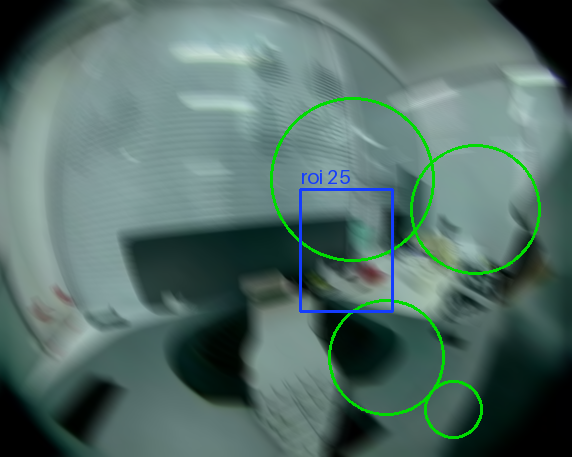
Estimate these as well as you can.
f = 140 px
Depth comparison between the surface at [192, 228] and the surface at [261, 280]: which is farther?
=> the surface at [261, 280]
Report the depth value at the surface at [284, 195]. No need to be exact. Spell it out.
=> forty-nine centimetres
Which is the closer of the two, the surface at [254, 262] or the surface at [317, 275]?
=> the surface at [254, 262]
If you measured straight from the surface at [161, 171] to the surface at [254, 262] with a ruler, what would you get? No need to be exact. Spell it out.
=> forty centimetres
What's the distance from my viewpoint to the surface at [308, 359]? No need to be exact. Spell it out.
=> twenty-three centimetres
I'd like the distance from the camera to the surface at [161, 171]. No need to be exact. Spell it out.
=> thirty-one centimetres
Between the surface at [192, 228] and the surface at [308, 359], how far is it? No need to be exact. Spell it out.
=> forty-three centimetres
